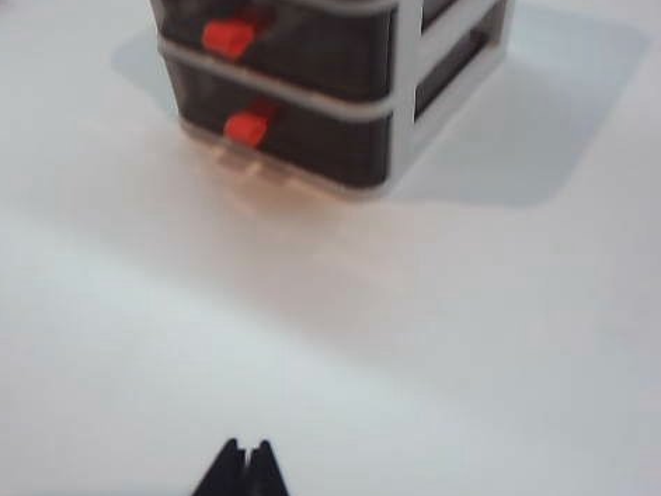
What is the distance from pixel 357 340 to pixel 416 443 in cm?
4.7

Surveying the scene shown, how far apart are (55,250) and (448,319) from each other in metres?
0.183

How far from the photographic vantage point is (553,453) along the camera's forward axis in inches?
8.94

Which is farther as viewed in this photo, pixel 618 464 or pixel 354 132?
pixel 354 132

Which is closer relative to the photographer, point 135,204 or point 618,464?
point 618,464

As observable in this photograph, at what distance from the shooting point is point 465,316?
266 millimetres

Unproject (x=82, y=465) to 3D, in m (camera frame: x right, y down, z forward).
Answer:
(-0.088, 0.077, 0.228)

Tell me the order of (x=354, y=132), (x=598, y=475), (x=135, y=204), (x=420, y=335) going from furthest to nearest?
(x=135, y=204) → (x=354, y=132) → (x=420, y=335) → (x=598, y=475)

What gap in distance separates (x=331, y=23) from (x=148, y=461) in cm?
17.7

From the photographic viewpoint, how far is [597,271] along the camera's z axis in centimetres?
28.0

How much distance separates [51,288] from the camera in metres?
0.282

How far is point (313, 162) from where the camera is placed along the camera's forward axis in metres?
0.311

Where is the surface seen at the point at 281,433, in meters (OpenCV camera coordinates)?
(-0.018, 0.067, 0.234)

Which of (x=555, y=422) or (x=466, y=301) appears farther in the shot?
(x=466, y=301)

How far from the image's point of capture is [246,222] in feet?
1.005

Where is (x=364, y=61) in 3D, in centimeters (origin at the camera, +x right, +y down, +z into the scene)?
(1.4, -7.6, 25.7)

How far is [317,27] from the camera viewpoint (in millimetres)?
253

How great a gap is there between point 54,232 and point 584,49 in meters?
0.326

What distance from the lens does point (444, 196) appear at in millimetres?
314

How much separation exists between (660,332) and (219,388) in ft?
0.571

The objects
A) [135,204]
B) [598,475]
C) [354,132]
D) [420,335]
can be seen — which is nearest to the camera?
[598,475]

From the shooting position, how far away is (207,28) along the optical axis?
0.903 ft

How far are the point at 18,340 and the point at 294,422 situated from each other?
12.2cm
